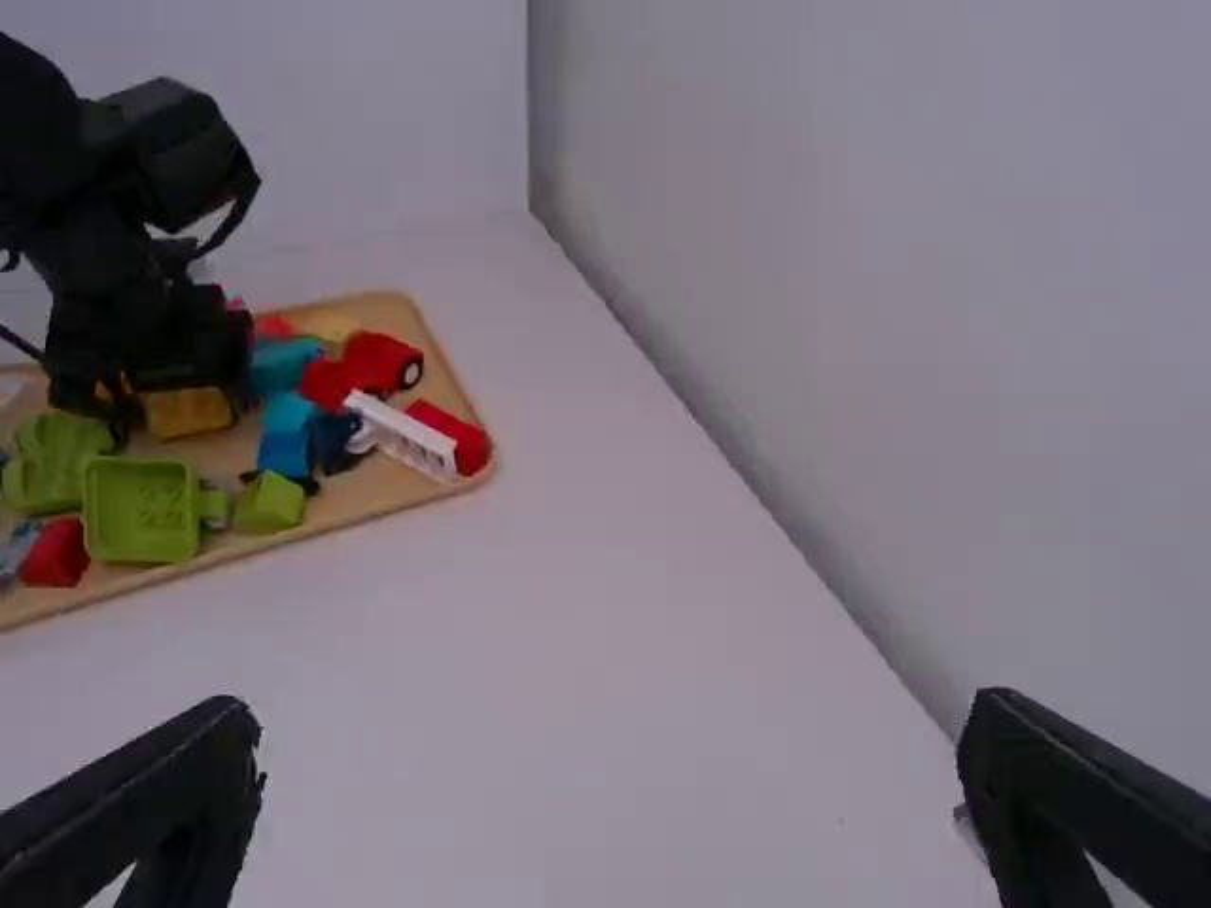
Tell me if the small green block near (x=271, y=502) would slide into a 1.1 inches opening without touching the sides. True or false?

False

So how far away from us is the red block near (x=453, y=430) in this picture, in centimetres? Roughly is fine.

54 centimetres.

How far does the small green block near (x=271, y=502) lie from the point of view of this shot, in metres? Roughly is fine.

About 0.49 metres from the camera.

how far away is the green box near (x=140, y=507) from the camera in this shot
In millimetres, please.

That's 471 millimetres.

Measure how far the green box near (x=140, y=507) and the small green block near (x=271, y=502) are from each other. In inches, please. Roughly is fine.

About 3 inches.

